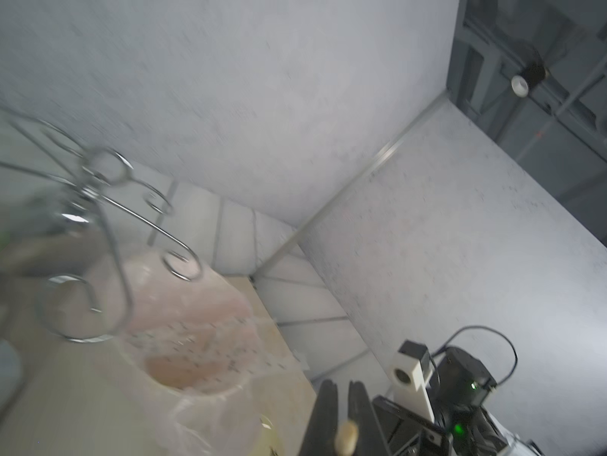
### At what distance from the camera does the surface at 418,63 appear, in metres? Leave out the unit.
0.644

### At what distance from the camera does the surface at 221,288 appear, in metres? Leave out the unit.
0.412

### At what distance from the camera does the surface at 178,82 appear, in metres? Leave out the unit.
0.397

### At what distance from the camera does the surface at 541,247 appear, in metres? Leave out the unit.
0.648

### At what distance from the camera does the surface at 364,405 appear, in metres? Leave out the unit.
0.073

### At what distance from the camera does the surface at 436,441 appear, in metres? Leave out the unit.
0.252

